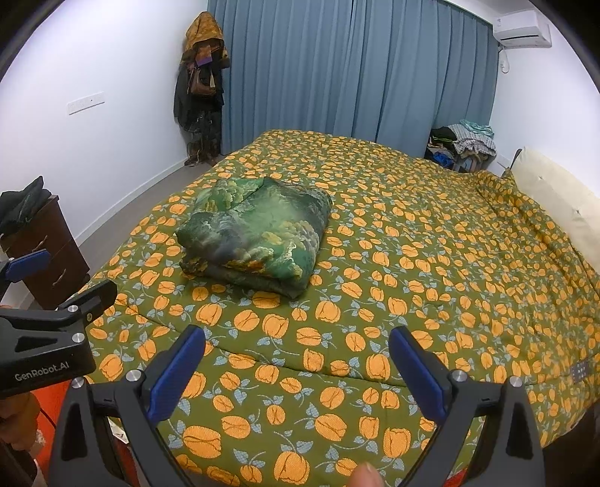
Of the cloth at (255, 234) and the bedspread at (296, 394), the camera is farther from the cloth.
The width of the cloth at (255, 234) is 253mm.
